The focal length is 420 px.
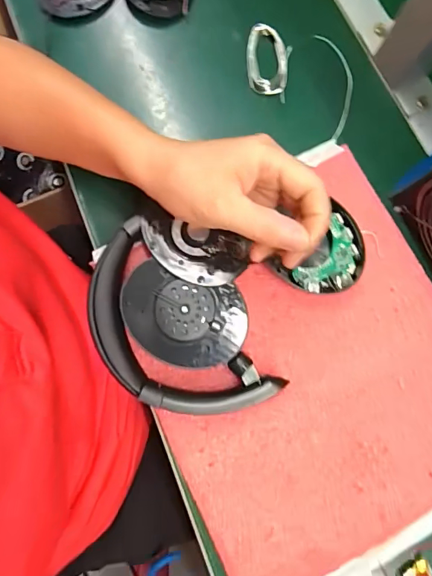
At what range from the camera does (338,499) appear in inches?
12.97

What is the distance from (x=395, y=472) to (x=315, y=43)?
1.176ft

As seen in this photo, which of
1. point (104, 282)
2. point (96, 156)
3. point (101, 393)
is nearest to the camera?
point (96, 156)

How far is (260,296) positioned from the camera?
0.335m

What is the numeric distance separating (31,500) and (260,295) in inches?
7.64

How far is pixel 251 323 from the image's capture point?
33.3 cm

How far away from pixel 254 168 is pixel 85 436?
0.285 meters

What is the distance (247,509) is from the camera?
32.7cm

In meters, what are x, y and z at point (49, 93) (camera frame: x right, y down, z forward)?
(-0.119, -0.142, 0.284)

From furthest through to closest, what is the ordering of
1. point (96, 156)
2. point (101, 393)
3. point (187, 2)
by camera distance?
1. point (101, 393)
2. point (187, 2)
3. point (96, 156)

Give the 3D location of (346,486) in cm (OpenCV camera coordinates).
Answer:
(9.2, 12.9, 33.0)

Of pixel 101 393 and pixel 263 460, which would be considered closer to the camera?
pixel 263 460

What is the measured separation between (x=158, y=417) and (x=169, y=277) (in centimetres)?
9.8

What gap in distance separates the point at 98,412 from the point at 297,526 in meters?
0.196

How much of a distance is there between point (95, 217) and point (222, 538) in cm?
24.6

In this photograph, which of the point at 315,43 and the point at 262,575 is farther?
the point at 315,43

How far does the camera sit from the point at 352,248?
0.323 meters

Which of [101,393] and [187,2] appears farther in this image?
[101,393]

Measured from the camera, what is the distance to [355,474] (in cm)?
33.0

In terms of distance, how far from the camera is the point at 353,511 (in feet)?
1.079

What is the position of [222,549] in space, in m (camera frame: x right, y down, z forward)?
(0.006, 0.162, 0.326)

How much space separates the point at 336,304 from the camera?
339 mm

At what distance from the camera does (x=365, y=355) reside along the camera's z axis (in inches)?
13.25
